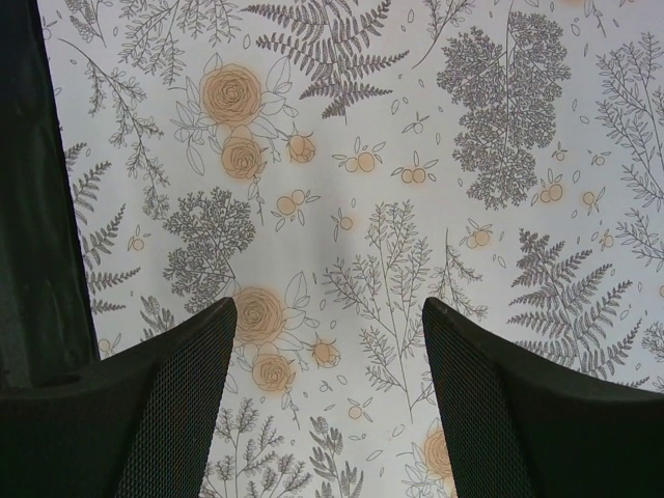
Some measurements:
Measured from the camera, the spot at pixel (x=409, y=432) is 287 millimetres away.
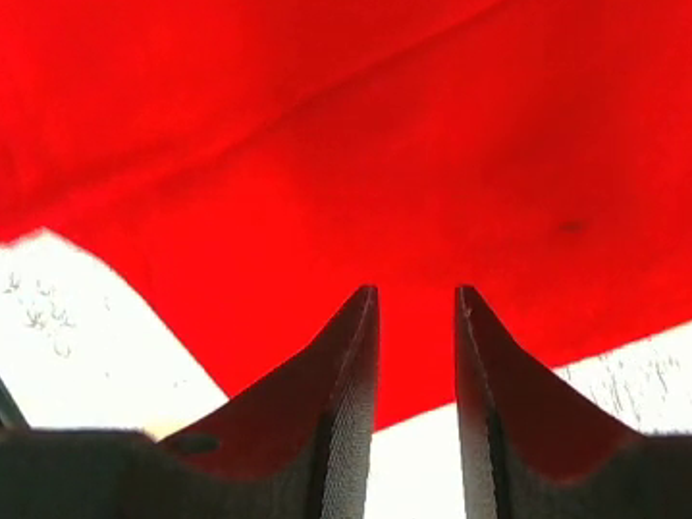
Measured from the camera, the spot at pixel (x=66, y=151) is 201 millimetres away.
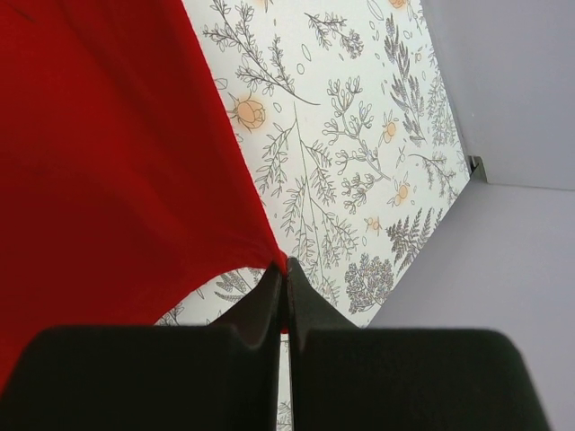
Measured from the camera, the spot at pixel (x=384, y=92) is 276 millimetres away.
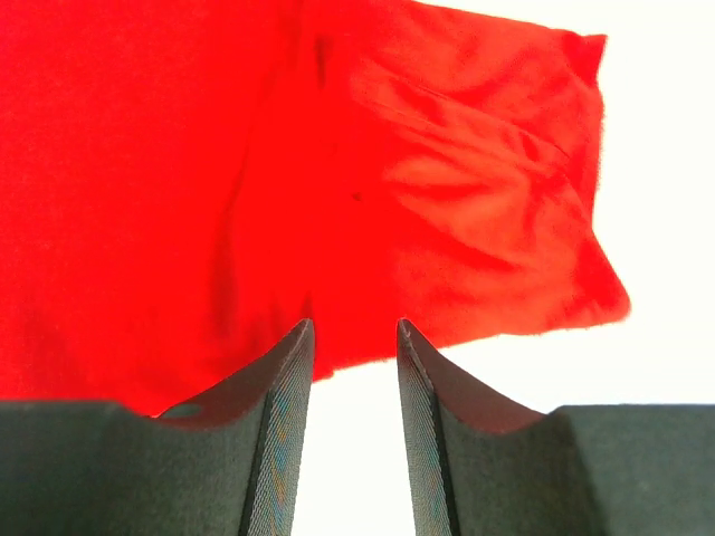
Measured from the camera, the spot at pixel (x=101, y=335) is 177 millimetres away.
